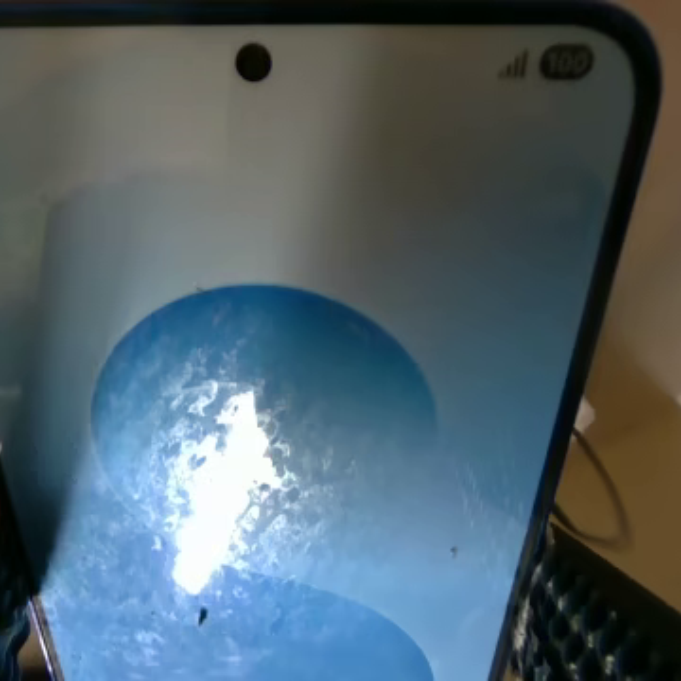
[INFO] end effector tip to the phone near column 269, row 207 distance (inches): 2.2
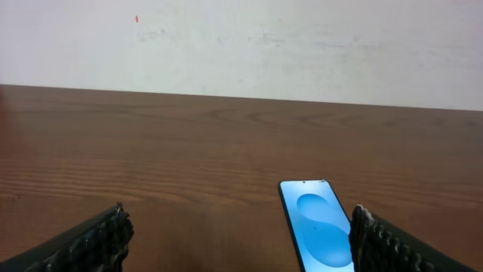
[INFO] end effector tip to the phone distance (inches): 9.1
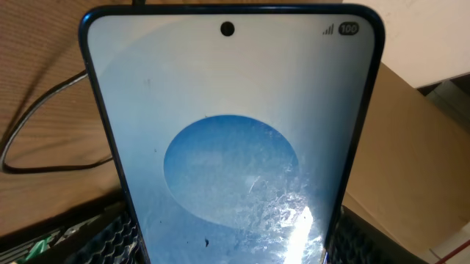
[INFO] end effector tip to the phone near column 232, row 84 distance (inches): 2.2
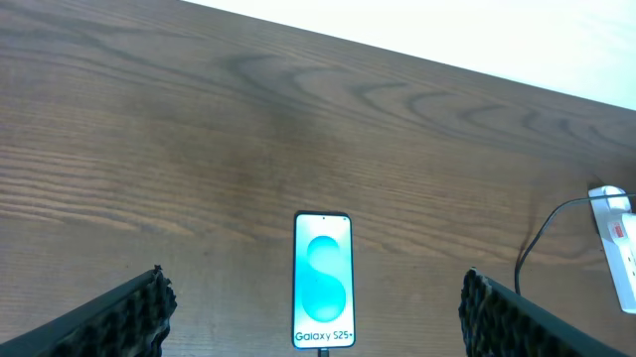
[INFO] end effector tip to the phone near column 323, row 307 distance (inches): 12.4
